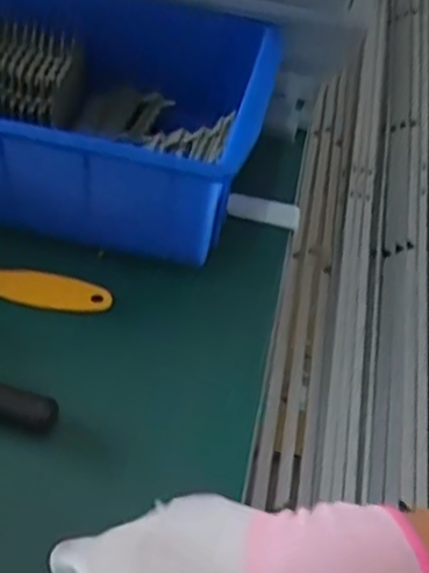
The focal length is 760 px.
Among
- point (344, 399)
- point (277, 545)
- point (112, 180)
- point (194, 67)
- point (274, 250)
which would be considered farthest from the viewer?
point (344, 399)

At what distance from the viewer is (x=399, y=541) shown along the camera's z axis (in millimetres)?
276

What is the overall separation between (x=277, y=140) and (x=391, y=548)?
0.426 m

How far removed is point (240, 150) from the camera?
1.622ft

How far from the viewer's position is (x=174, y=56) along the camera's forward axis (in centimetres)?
65.1

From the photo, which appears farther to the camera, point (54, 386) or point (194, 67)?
point (194, 67)

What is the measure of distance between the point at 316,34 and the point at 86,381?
32.3 centimetres

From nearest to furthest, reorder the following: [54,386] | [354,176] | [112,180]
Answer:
[54,386] → [112,180] → [354,176]

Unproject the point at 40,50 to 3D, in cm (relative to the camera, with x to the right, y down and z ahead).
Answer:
(-13.3, -17.6, 59.9)

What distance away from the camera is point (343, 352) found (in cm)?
76.6

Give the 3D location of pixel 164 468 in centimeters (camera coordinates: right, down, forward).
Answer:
(-3.0, 10.9, 43.9)

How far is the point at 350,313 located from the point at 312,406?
144mm

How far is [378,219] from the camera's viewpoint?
88.1 centimetres

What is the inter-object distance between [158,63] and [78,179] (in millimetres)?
218

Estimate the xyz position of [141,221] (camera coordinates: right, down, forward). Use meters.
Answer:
(-0.047, -0.040, 0.492)

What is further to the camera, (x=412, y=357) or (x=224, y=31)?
(x=412, y=357)

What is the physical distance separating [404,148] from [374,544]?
77.6cm

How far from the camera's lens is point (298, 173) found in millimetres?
664

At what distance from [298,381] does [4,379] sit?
1.146ft

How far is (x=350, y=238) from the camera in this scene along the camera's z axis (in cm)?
86.4

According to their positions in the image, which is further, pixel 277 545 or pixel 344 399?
pixel 344 399

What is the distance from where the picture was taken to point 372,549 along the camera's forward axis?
0.899 ft

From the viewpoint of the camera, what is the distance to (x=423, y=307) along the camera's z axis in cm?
79.1
